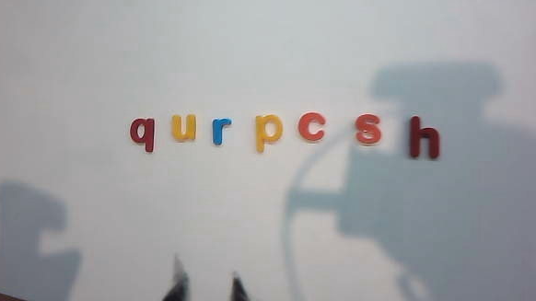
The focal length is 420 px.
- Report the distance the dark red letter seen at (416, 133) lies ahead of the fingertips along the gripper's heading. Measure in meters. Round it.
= 0.21
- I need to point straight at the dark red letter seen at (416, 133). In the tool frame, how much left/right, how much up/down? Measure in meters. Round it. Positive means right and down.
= [0.14, 0.10]
